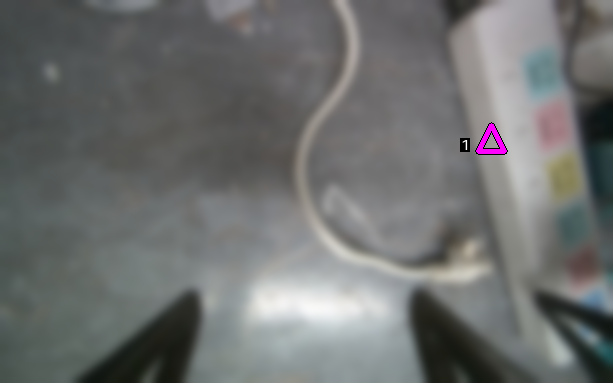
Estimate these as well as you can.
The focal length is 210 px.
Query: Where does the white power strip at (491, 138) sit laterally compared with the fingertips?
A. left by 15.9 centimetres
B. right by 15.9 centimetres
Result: B
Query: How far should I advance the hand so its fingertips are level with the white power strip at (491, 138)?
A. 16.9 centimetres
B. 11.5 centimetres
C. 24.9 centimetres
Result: B
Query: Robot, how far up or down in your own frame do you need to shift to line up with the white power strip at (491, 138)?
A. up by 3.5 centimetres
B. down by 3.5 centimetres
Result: A
